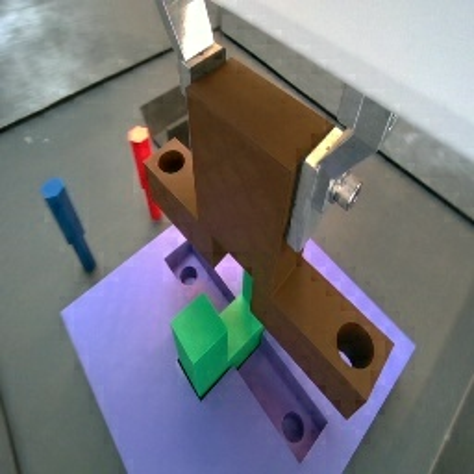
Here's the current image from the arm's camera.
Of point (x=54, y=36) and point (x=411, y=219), point (x=411, y=219) is lower.
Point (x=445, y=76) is 10.5 inches above the table.
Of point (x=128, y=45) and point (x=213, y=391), point (x=213, y=391) is higher.
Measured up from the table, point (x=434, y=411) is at 0.0 inches.
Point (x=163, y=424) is 2.1 inches above the table.
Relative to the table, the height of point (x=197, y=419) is 2.1 inches.
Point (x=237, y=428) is 2.1 inches above the table.
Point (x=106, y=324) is 2.1 inches above the table.
